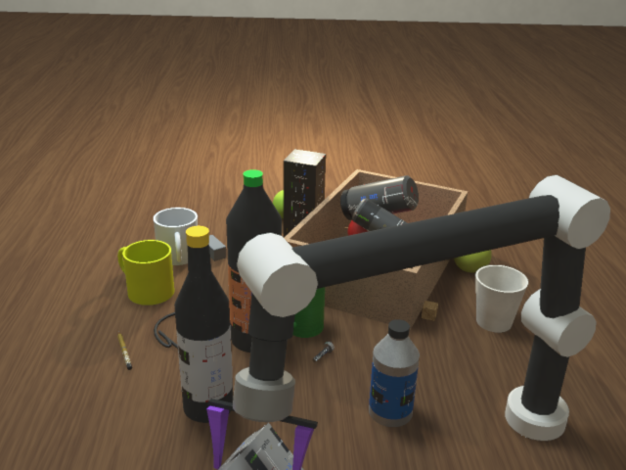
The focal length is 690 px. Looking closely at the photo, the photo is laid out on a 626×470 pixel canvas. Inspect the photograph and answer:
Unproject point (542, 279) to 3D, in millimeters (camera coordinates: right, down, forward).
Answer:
(307, 59, 910)

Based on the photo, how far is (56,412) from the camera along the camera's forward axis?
3.395 ft

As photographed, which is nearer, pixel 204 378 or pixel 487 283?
pixel 204 378

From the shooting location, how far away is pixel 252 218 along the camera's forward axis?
105.9cm

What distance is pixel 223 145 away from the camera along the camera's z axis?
202.0cm

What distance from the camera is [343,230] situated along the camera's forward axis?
5.102ft

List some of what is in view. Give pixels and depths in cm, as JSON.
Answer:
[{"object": "cup", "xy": [497, 303], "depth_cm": 119.6}, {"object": "mug", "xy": [175, 233], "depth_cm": 137.6}, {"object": "bottle", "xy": [202, 332], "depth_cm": 94.4}, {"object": "box", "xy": [216, 249], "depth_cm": 142.3}]

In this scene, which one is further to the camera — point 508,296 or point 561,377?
point 508,296

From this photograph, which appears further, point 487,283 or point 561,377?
point 487,283

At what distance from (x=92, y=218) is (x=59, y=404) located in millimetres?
627

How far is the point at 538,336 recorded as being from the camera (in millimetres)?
955

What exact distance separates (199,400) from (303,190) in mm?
571

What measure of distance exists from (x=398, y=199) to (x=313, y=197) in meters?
0.191

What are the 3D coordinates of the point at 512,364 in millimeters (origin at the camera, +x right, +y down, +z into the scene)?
(337, 219, 1155)

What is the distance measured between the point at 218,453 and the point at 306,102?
5.727ft

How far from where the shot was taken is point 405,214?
1562 millimetres

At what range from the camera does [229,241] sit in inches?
42.93

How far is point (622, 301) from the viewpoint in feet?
4.379
